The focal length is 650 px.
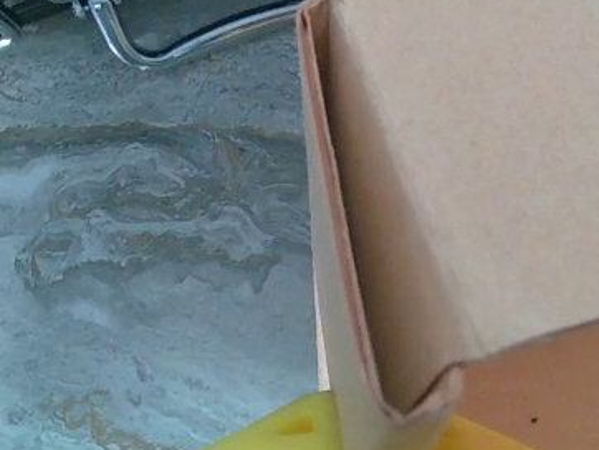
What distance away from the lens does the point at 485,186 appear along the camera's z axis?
50 mm

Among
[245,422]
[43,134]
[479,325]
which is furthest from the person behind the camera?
[43,134]

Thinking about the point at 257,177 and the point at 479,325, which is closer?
the point at 479,325

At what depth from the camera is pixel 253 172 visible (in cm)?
27.1

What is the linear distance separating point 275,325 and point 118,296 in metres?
0.07

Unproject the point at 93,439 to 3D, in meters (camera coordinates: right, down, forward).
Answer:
(-0.080, 0.083, 0.264)

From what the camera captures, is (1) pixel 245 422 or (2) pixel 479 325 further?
(1) pixel 245 422

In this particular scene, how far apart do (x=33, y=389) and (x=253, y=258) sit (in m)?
0.10

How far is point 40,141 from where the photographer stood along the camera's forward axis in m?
0.28

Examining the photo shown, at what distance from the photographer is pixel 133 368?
26.6 cm

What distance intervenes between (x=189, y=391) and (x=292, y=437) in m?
0.19

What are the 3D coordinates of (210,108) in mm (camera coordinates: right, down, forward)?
(-37, -49, 276)

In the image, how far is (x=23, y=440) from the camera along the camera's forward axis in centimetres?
26.6

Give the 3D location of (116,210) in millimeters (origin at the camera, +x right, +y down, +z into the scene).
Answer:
(-75, -6, 274)

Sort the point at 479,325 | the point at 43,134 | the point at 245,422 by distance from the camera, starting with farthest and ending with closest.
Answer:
the point at 43,134 > the point at 245,422 > the point at 479,325

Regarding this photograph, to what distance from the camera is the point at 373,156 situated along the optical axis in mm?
57

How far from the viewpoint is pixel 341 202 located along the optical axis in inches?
2.49

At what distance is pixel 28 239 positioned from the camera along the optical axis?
276 millimetres

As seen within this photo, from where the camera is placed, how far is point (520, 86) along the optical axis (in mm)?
55

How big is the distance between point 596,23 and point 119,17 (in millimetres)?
235

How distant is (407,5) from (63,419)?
0.818 feet

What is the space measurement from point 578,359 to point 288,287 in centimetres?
13.9

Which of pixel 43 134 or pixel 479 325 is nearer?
pixel 479 325
